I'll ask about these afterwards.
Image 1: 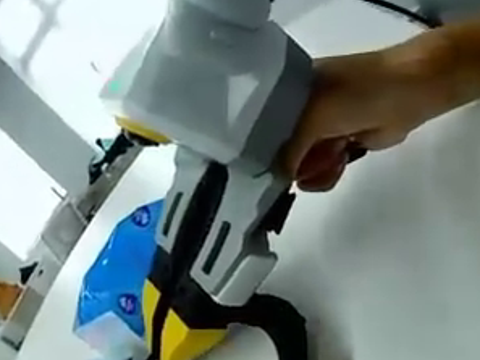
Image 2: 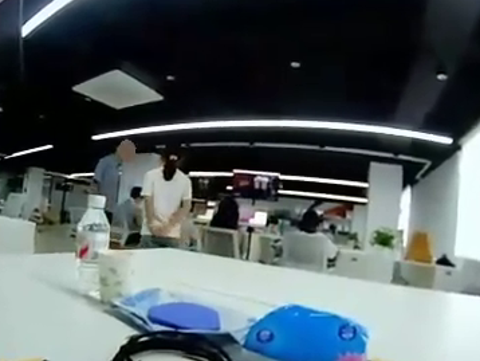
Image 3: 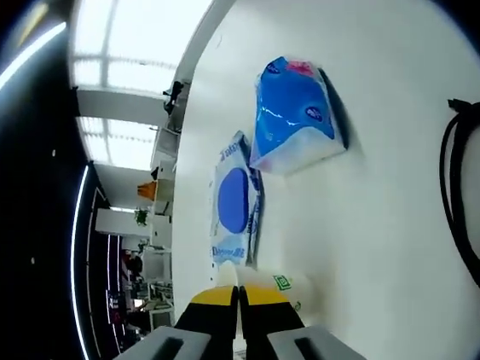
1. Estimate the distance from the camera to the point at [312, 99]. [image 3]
0.152 m.
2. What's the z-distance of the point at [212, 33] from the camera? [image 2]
2.943 m.
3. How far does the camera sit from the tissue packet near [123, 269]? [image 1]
0.245 m.
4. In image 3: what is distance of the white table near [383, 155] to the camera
0.120 m.
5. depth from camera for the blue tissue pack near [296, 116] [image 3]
0.146 m.
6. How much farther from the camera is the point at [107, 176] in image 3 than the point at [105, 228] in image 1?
3.729 m.
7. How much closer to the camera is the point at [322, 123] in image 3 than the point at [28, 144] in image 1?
2.953 m.
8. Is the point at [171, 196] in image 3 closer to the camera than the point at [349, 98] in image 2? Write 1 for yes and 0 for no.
1
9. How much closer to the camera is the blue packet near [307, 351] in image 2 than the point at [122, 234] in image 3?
4.143 m.
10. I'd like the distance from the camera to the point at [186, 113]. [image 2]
4.966 m.
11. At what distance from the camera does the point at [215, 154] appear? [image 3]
0.478 m.
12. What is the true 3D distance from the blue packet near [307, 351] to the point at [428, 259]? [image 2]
3.416 m.
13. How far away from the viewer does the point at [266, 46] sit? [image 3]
0.343 m.
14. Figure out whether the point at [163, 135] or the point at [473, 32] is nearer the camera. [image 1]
The point at [163, 135].
